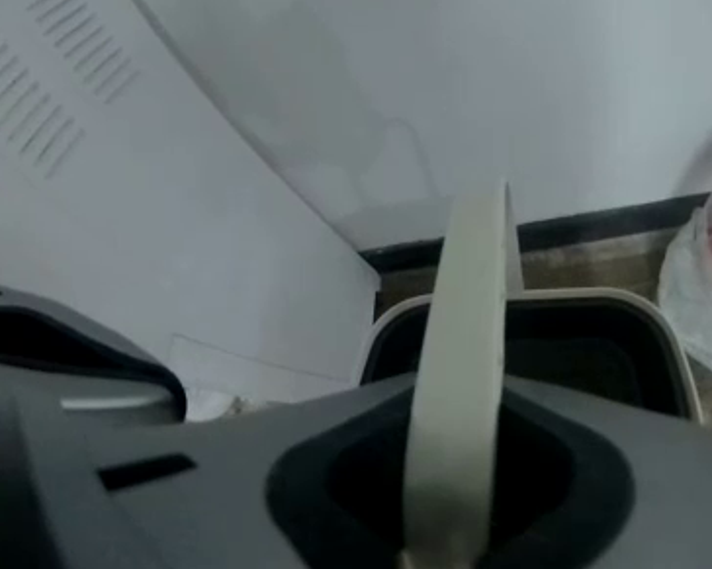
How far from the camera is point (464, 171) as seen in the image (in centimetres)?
35.8

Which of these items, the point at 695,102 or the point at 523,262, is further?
the point at 523,262

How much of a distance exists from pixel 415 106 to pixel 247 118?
0.21 metres

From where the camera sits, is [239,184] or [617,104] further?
[239,184]

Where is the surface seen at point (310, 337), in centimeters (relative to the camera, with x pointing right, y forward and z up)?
(-7.0, 46.5, -7.9)

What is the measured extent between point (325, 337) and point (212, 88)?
380mm

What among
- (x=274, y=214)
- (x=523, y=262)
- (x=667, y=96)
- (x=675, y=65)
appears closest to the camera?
(x=675, y=65)

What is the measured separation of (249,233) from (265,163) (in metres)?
0.10

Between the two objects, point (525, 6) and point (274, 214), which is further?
point (274, 214)

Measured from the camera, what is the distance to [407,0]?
0.592 ft

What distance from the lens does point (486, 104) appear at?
257 millimetres

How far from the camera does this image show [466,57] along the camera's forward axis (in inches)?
8.48

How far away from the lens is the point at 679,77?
13.5 cm

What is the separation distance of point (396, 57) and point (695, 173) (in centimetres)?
48.3

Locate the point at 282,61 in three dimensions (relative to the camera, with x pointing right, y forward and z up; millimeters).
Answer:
(-90, 258, 219)

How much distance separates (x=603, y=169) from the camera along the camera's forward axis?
28.9 centimetres

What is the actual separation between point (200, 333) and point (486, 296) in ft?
1.00

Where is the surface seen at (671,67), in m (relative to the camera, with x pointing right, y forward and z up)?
(0.312, 0.132, 0.222)

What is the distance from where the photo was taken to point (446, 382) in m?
0.09

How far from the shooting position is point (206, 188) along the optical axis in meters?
0.32

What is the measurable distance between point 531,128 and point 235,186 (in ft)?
1.20

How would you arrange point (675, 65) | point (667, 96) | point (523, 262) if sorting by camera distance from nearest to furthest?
point (675, 65) < point (667, 96) < point (523, 262)

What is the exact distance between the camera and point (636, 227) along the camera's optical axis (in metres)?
0.37
